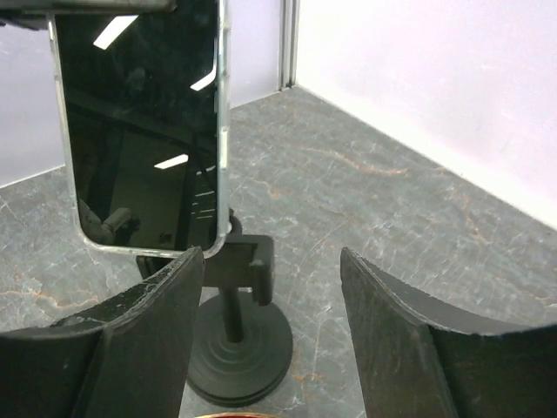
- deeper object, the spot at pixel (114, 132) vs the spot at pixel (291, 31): The spot at pixel (291, 31)
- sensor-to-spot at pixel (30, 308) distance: 14.4 inches
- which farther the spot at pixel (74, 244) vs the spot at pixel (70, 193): The spot at pixel (74, 244)
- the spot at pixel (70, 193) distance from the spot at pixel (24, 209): 16.0 inches
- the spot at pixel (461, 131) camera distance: 21.3 inches
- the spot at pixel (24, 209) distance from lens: 18.6 inches
